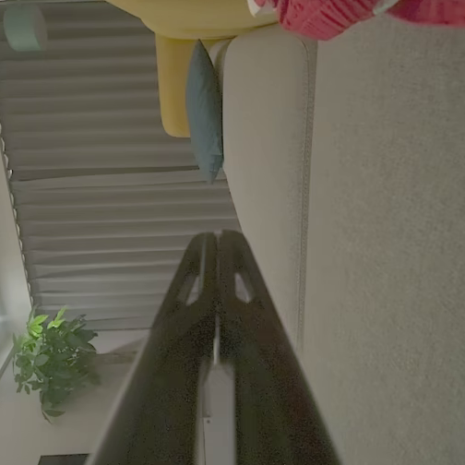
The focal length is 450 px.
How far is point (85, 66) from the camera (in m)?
3.702
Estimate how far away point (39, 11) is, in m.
3.364
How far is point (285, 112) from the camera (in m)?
0.668
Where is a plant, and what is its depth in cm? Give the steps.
Position in the image: (54, 351)
Endpoints: (19, 388), (87, 329)
Size in the image = √((87 − 19)² + (388 − 329)²) = 90 px
Real size ≈ 70.3 cm
Distance from the camera = focal length × real size ÷ size in the image = 450 × 70.3 ÷ 90 = 351.5 cm
